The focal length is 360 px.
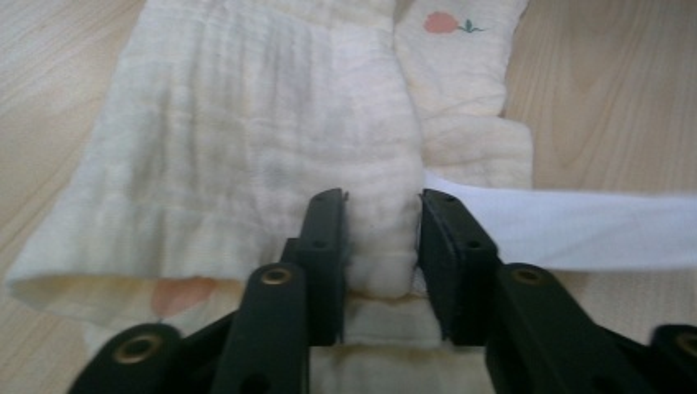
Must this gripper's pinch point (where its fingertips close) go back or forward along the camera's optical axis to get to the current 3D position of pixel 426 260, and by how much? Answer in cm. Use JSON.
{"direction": "back", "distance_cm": 2.4}

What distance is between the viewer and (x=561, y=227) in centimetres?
9.9

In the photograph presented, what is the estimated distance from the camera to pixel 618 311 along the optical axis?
0.356ft

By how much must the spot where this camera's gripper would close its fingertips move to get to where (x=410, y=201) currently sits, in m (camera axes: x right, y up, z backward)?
(0.007, 0.006, 0.015)

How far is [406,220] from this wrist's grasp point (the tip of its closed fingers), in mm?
18

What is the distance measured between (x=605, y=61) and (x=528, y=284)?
0.141 meters

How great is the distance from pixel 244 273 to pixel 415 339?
51mm

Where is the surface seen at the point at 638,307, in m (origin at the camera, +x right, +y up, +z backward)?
(0.090, -0.034, -0.110)

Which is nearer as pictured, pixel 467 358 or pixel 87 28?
pixel 467 358

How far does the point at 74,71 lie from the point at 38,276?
96mm

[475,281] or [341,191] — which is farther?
[341,191]

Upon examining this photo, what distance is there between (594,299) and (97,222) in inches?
5.45

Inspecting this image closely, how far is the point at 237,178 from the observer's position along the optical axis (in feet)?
0.333

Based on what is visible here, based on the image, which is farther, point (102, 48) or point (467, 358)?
point (102, 48)

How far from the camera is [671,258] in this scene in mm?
113

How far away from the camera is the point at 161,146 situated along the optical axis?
0.329 ft

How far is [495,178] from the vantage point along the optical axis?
0.395 feet

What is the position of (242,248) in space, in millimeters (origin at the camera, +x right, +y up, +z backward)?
(-27, -13, -92)

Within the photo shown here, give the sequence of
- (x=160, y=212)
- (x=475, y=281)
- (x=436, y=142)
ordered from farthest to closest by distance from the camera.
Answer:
(x=436, y=142)
(x=160, y=212)
(x=475, y=281)

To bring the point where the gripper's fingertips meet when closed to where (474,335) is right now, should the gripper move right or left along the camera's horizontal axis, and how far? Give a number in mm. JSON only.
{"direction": "right", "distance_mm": 17}

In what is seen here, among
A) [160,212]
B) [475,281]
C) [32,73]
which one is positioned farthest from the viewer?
[32,73]

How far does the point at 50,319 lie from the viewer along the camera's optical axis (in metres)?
0.089

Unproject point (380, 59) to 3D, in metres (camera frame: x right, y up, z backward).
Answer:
(0.012, 0.052, -0.134)

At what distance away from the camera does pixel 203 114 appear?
11.0 cm

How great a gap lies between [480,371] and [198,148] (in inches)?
4.06

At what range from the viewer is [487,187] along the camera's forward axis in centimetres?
10.8

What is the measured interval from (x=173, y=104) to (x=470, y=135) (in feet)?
0.331
